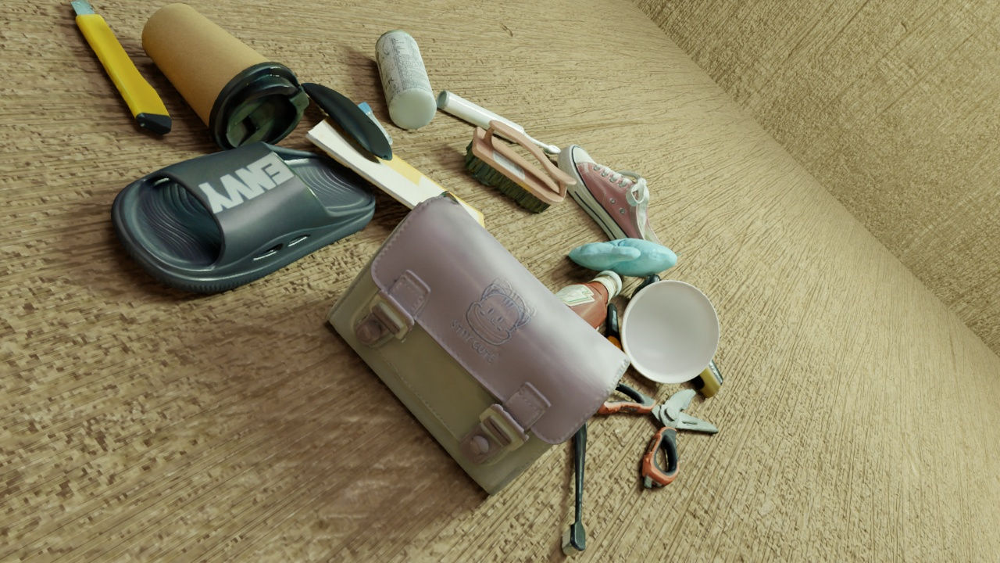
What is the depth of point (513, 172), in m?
0.89
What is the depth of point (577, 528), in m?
0.63
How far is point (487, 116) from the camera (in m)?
1.02
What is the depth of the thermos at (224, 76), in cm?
64.2
